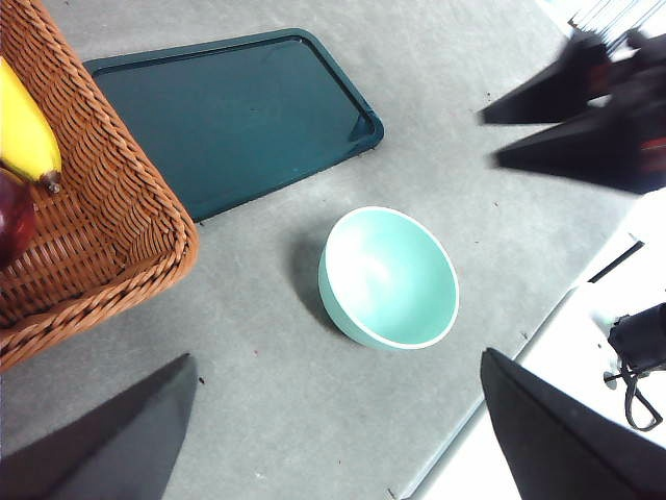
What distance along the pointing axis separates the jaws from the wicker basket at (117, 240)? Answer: Around 202 millimeters forward.
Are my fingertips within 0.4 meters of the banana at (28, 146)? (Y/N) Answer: Y
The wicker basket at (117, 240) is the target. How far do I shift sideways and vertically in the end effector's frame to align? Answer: The gripper should go 154 millimeters left and 36 millimeters down.
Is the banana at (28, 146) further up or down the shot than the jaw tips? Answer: The banana at (28, 146) is further up in the shot.
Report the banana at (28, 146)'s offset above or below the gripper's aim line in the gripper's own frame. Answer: The TCP, moving up or down in the end effector's frame to center on the banana at (28, 146), needs to go 29 millimeters up.
